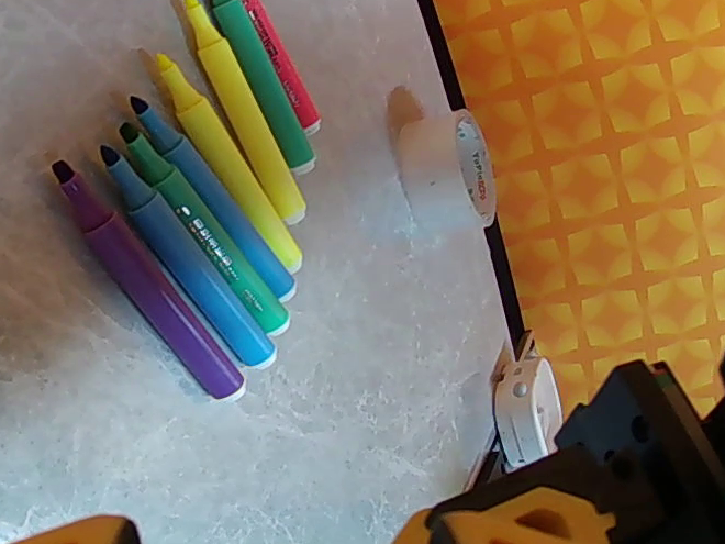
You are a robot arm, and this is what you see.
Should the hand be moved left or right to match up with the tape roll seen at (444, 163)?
Right.

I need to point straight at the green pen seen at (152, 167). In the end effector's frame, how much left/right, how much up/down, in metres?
0.031 metres to the left and 0.045 metres down.

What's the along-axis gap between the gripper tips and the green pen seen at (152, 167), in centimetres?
Roughly 19.4 centimetres.

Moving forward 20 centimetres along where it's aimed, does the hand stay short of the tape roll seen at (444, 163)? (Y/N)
Y.

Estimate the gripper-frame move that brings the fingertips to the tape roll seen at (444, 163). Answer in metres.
0.147 metres to the right, 0.146 metres down and 0.391 metres forward.

